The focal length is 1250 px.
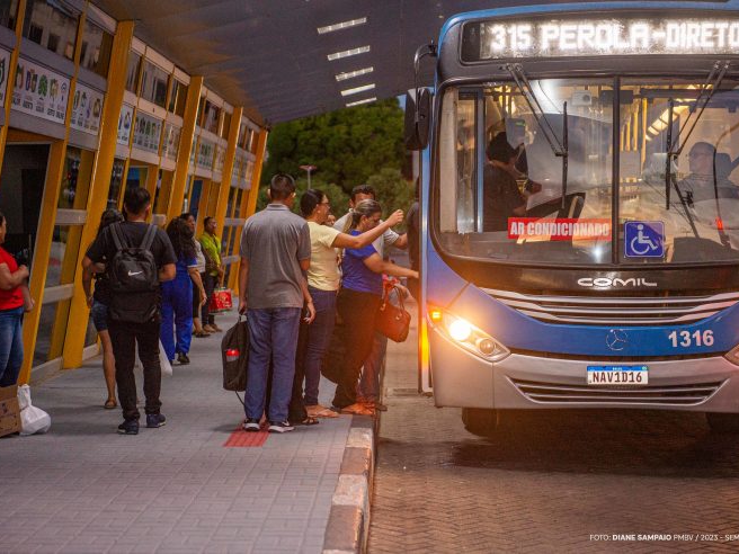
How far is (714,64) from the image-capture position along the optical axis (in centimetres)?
881

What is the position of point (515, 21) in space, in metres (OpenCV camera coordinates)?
(1.06, -1.85, 9.10)

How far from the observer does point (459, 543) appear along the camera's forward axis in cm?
679

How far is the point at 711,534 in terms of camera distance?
690 centimetres

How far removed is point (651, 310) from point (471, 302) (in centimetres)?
123

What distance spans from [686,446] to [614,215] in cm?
227

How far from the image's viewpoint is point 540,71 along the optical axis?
8.94m

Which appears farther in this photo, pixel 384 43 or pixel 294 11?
pixel 384 43

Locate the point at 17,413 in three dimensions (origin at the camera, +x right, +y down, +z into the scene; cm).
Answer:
(-260, 101, 917)

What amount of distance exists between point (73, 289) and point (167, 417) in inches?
167

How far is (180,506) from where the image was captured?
681 centimetres

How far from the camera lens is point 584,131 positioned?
8.86m

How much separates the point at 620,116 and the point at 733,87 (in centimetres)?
83

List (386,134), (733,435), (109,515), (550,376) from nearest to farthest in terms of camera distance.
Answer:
(109,515), (550,376), (733,435), (386,134)

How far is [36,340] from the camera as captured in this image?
43.3ft

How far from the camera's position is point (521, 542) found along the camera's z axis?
267 inches

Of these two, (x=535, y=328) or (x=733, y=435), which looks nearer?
(x=535, y=328)

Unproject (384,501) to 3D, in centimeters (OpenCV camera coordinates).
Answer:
(10, 142, 792)

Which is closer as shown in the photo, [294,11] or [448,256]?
[448,256]

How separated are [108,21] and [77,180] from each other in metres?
1.85

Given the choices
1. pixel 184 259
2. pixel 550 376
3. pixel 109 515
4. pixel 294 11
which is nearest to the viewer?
pixel 109 515

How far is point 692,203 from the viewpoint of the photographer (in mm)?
8750

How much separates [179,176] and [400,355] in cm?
480
